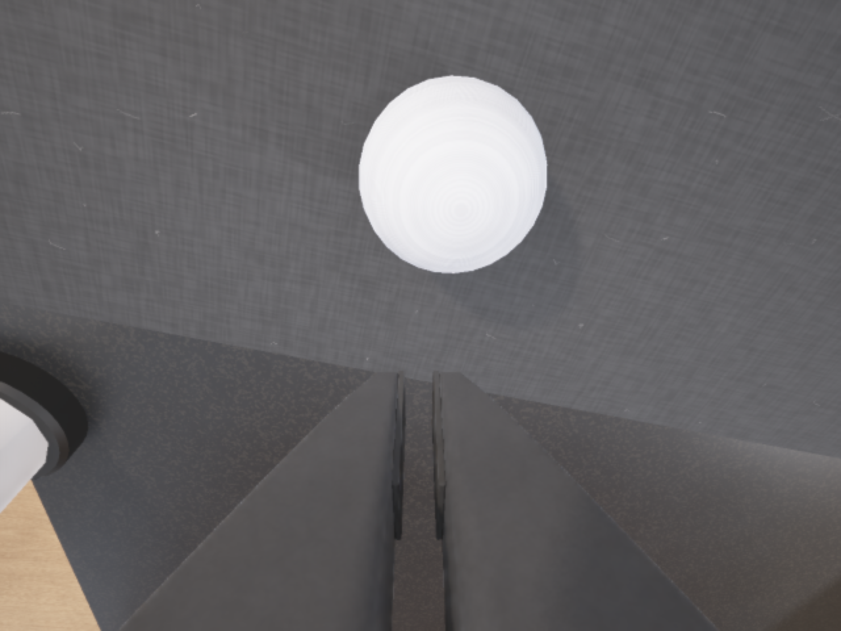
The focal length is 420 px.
Relative to the gripper, how far over to the left or right is the ball, in millimetres?
right: 10
What's the sideways correction so the jaws line up with the spot at column 803, row 426, in millimetres?
right: 250
How far in front of the end effector tip, along its axis, is the ball, in millimetres? Digits only.
43
